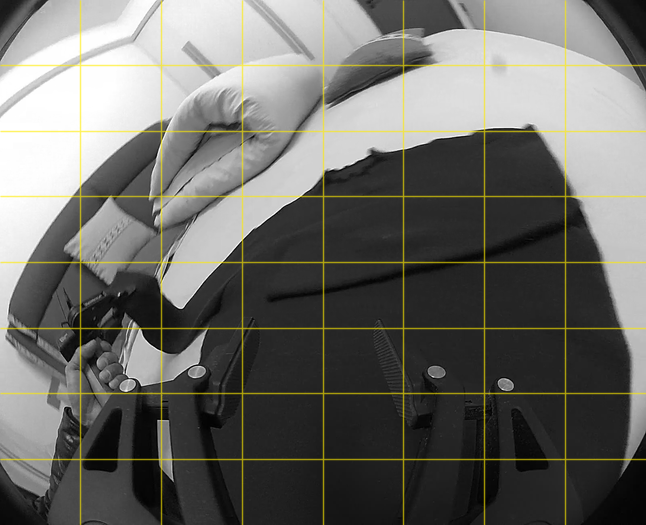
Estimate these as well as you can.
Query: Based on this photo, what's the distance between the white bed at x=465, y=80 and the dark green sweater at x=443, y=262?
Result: ~0.560 metres
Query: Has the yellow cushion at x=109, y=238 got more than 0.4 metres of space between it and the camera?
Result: Yes
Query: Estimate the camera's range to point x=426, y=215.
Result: ~0.258 metres
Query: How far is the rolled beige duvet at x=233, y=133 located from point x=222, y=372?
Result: ~0.914 metres
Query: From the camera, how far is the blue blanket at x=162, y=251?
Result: ~0.935 metres
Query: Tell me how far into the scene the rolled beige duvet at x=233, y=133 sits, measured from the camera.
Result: ~0.789 metres
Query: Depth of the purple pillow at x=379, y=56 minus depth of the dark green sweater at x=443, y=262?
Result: ~0.427 metres
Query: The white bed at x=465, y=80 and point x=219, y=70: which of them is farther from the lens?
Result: Point x=219, y=70
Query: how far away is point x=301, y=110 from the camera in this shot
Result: ~0.832 metres
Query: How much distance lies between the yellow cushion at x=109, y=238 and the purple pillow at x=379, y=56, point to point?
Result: ~1.464 metres
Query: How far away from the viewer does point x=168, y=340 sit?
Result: ~0.387 metres
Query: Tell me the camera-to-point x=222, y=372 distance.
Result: ~0.077 metres
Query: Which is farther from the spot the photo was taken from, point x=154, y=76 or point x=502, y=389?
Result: Point x=154, y=76
